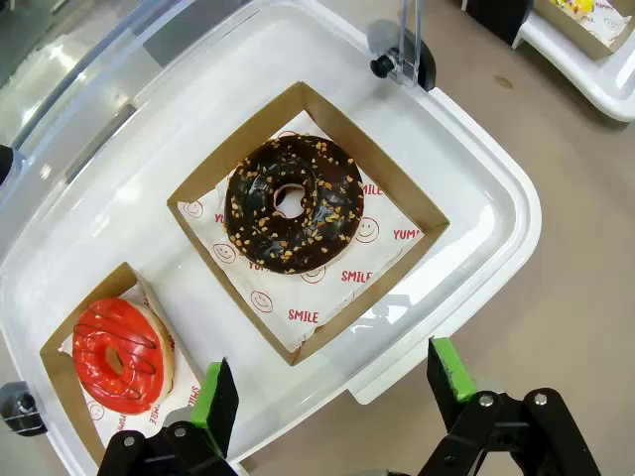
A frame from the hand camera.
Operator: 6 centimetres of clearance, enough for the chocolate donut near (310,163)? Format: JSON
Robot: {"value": false}
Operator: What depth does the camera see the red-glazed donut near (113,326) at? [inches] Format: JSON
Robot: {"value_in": 8.8}
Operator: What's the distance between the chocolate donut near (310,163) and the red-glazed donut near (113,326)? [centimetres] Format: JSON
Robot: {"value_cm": 17.8}
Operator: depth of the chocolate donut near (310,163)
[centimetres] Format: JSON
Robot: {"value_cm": 21.6}
